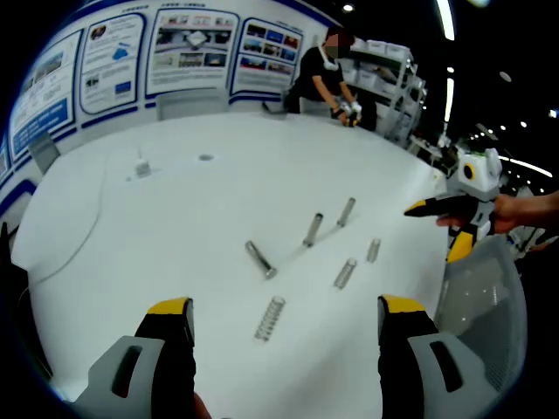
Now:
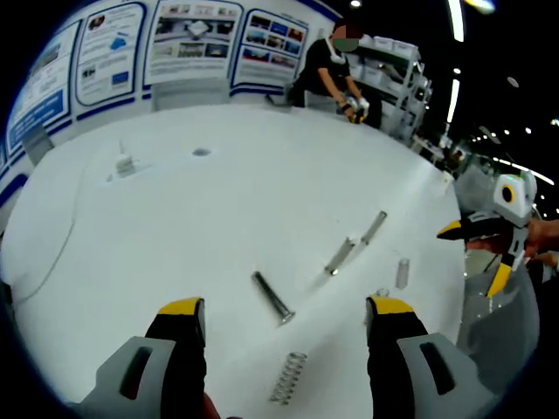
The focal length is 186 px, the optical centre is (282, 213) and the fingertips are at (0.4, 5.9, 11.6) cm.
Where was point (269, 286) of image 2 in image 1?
[258, 250]
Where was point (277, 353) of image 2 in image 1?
[262, 299]
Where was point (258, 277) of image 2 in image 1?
[250, 244]
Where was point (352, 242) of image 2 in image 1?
[320, 217]
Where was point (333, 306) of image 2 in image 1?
[309, 269]
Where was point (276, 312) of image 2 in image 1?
[263, 269]
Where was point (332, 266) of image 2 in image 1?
[310, 240]
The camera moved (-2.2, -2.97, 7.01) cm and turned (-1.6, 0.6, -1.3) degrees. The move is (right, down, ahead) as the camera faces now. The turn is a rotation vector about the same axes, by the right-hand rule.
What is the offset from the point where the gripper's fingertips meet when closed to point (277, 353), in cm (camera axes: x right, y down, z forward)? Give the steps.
In image 1: (262, 299)
Lens distortion: too large to triangulate
Depth by eye: about 13.0 cm
Right of the camera: about -0.5 cm
Down from the camera: about 12.3 cm
From the fingertips = (right, down, depth) - fingertips = (-0.5, 12.3, 13.0) - (0.4, 5.9, 11.6) = (-0.9, 6.4, 1.4) cm
Would closing now pinch that exact spot? no
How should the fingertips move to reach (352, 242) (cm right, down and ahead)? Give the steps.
In image 1: (320, 217)
Lens distortion: too large to triangulate
Depth by eye: about 17.4 cm
Right of the camera: about 7.0 cm
Down from the camera: about 2.8 cm
From the fingertips = (right, down, depth) - fingertips = (7.0, 2.8, 17.4) - (0.4, 5.9, 11.6) = (6.6, -3.1, 5.8) cm
Would closing now pinch that exact spot? no
